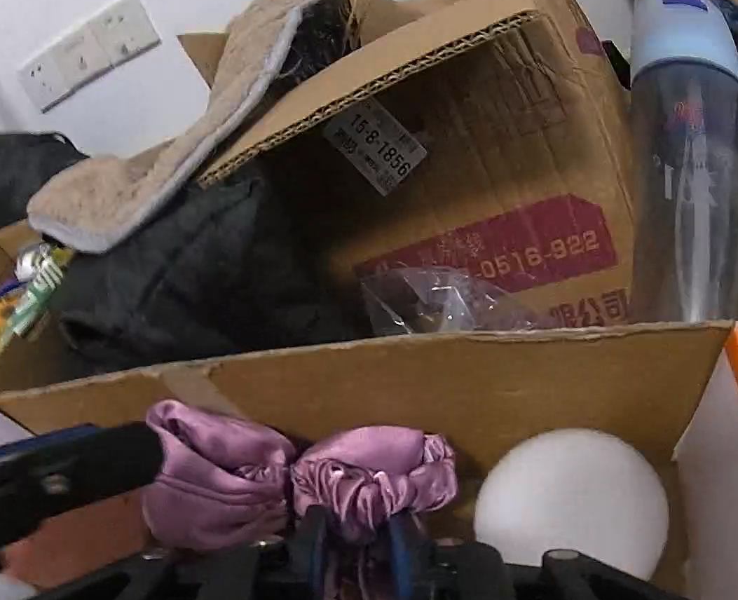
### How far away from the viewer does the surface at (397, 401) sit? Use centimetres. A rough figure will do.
17

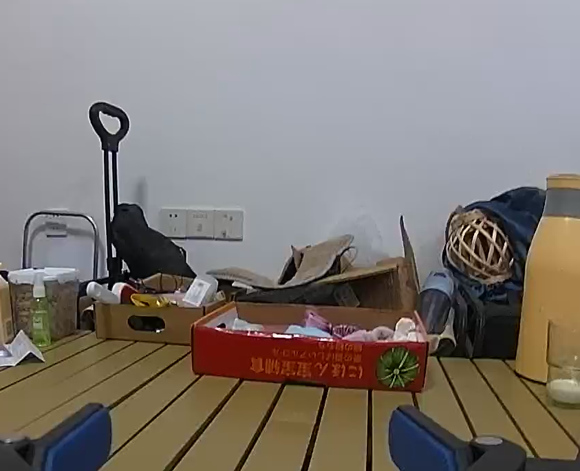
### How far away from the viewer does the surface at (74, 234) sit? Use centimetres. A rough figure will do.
155

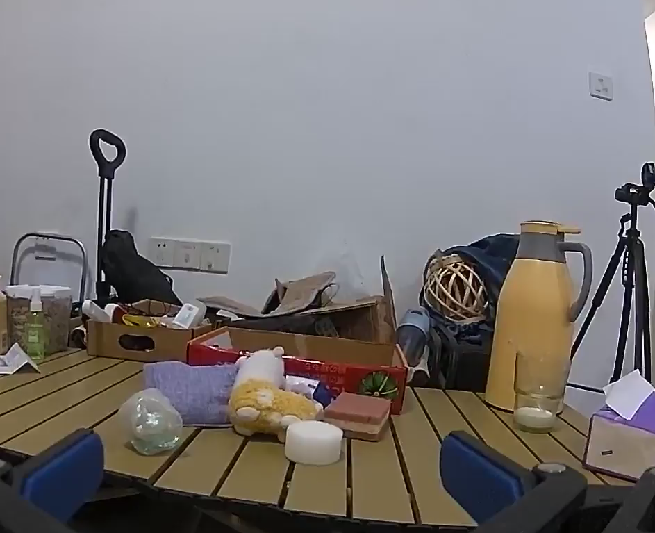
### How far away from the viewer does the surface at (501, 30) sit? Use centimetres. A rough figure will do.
150

